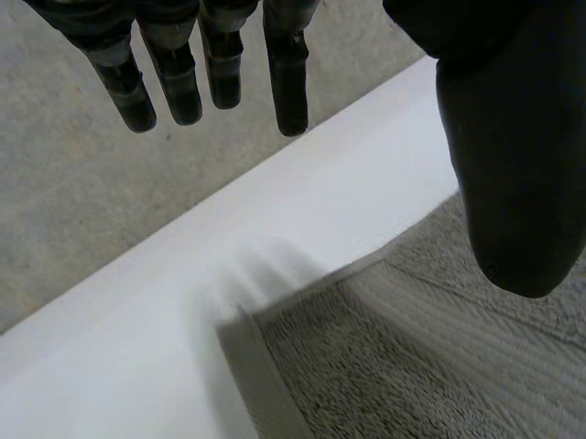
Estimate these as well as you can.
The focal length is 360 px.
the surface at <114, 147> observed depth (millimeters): 466
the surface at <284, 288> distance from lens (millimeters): 273
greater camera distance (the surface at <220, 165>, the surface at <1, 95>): surface at <220, 165>
